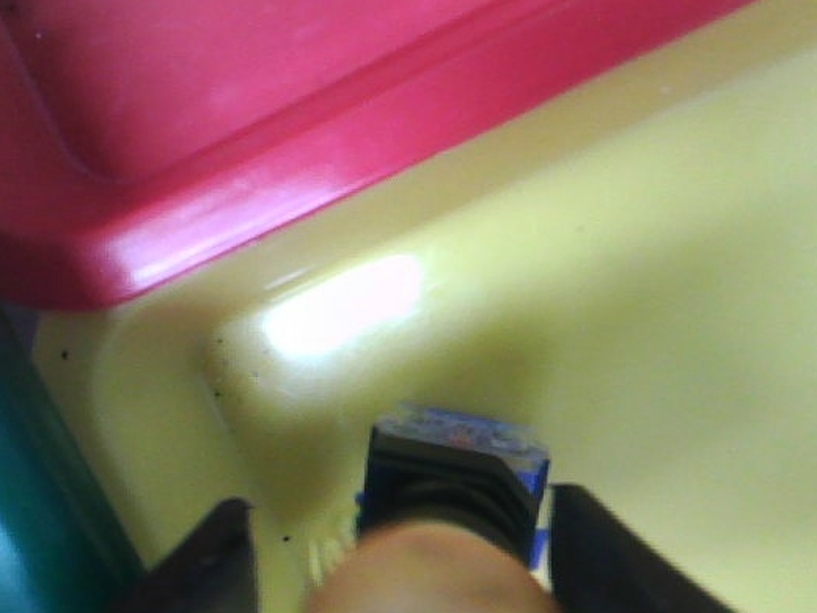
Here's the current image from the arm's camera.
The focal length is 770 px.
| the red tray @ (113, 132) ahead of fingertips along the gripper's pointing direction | 7.7 centimeters |
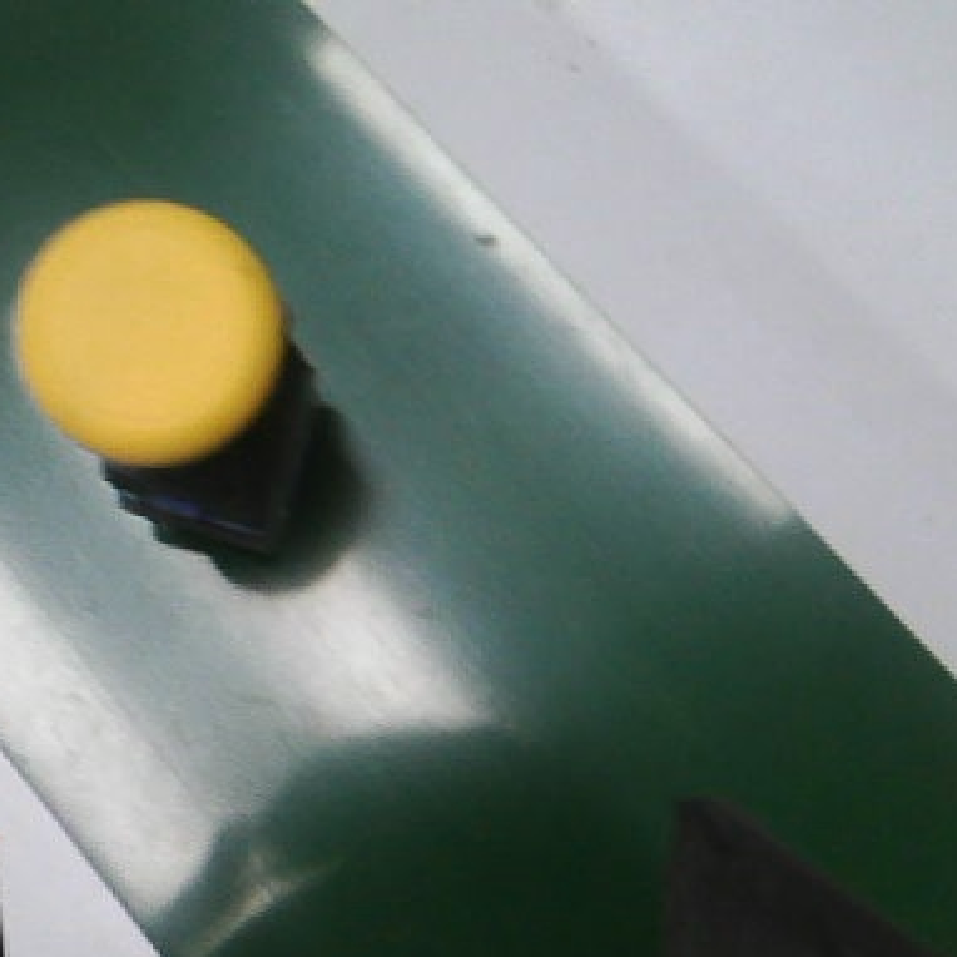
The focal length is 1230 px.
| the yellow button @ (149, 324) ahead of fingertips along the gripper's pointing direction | 7.5 centimeters |
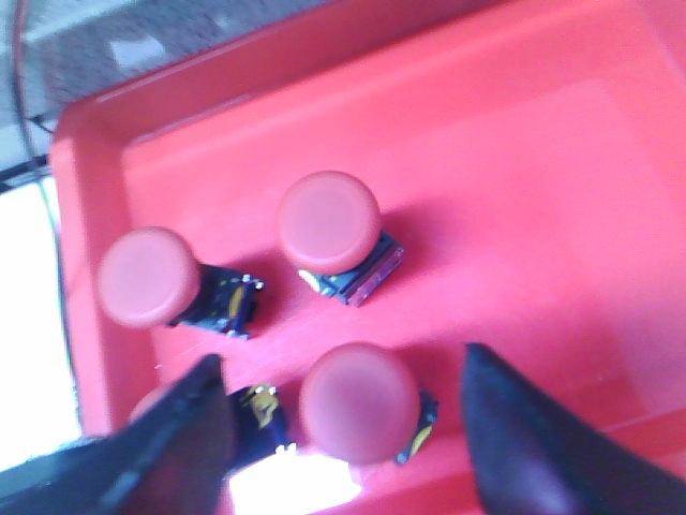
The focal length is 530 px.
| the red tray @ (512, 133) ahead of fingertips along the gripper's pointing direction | 16.8 centimeters |
